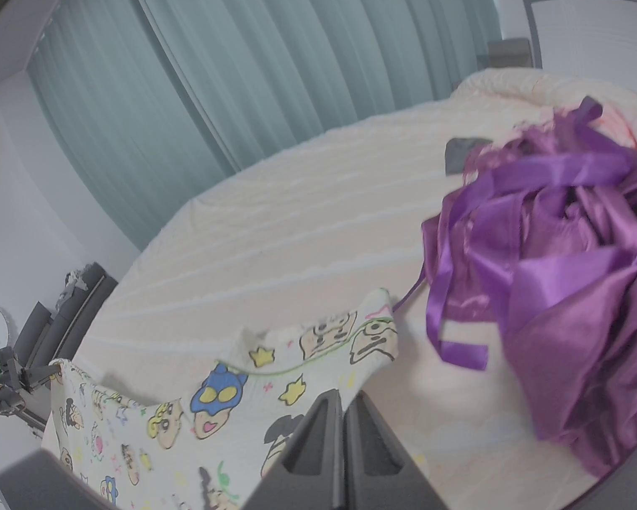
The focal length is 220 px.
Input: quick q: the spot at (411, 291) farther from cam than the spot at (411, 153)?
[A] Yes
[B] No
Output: [B] No
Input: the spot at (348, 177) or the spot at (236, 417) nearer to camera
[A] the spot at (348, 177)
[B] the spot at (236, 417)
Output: [B] the spot at (236, 417)
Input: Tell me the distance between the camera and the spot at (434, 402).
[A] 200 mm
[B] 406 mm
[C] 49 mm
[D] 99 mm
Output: [D] 99 mm
